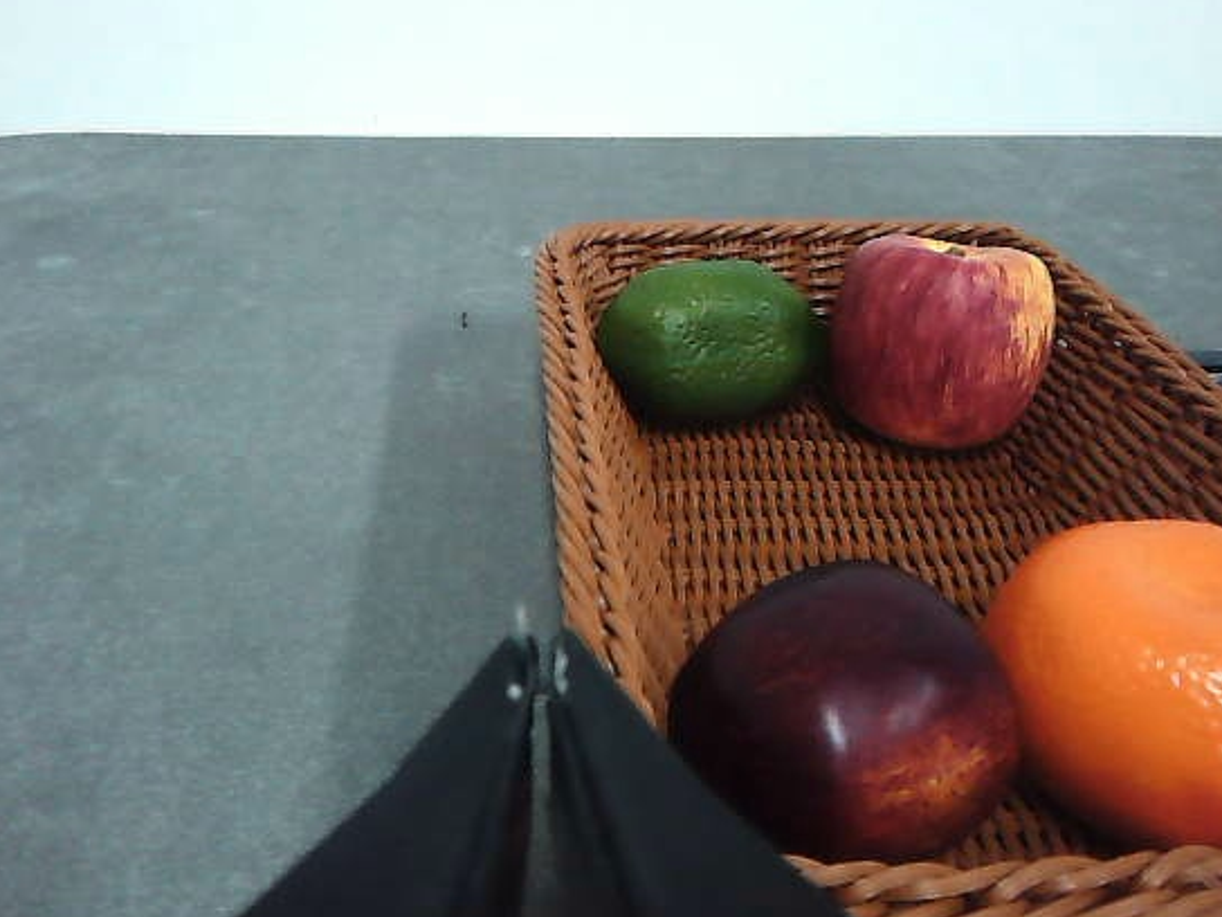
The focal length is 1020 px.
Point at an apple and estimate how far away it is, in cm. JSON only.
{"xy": [942, 338], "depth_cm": 32.6}
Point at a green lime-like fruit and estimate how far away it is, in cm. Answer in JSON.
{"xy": [706, 342], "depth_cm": 34.6}
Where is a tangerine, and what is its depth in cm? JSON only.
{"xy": [1128, 677], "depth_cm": 20.5}
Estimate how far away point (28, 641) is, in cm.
29.4
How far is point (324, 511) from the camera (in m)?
0.350
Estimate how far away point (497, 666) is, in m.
0.115
